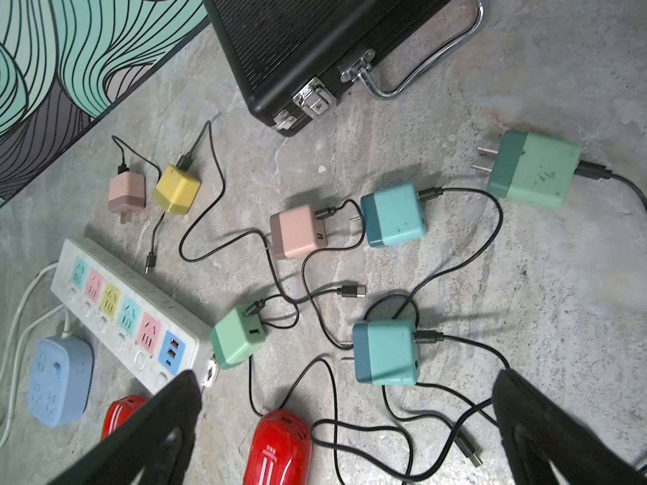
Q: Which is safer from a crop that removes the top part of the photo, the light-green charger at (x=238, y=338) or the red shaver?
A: The red shaver
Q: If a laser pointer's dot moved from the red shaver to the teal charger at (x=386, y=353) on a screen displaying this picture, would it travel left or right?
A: Right
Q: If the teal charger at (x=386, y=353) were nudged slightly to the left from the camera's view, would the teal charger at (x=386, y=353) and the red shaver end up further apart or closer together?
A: Closer together
